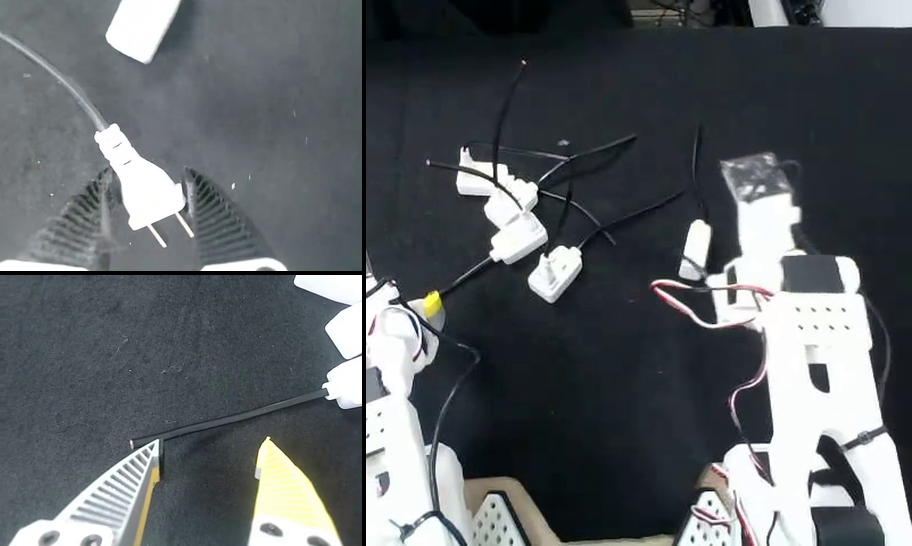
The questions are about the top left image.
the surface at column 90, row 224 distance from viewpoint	92 mm
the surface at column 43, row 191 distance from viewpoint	188 mm
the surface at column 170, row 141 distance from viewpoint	185 mm
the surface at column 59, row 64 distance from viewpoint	173 mm
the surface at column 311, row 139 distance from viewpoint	189 mm
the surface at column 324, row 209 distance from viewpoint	199 mm
